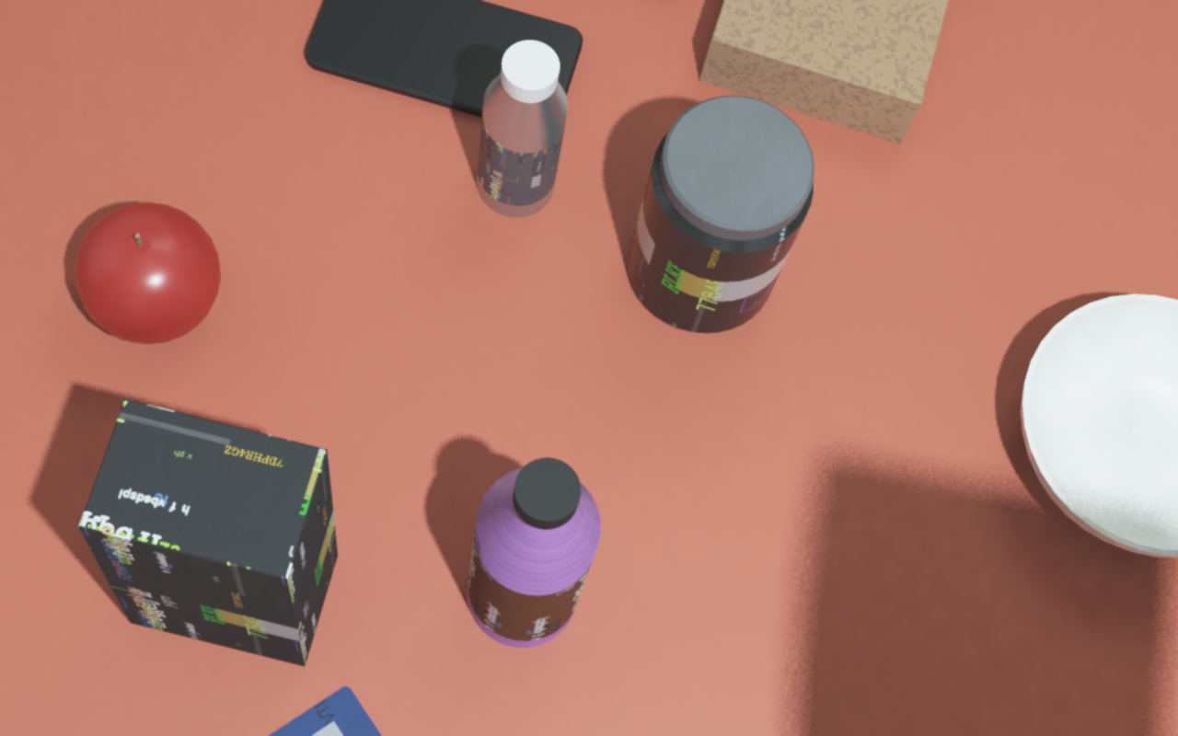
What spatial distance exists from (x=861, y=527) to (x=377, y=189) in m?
0.338

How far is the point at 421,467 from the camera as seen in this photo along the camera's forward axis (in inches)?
38.99

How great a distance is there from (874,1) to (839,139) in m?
0.084

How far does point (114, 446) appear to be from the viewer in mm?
801

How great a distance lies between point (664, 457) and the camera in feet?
3.303

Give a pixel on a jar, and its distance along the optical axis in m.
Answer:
(720,213), 0.919 m

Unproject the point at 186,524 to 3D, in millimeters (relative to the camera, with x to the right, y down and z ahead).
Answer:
(-176, 69, 791)

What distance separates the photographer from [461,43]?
1086mm

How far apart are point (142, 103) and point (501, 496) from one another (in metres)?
0.377

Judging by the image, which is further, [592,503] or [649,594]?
[649,594]

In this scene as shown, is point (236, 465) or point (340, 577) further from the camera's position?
point (340, 577)

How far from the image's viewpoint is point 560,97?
969 millimetres

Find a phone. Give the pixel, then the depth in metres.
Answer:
(431, 46), 1.083 metres

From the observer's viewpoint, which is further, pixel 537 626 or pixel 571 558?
pixel 537 626

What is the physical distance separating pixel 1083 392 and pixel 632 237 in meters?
0.275

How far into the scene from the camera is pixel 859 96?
1.065 m

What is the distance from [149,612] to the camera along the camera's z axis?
0.908 meters

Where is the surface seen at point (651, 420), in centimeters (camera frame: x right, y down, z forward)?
(3.5, 3.0, 101.4)

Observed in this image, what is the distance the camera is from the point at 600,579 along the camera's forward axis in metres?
0.977
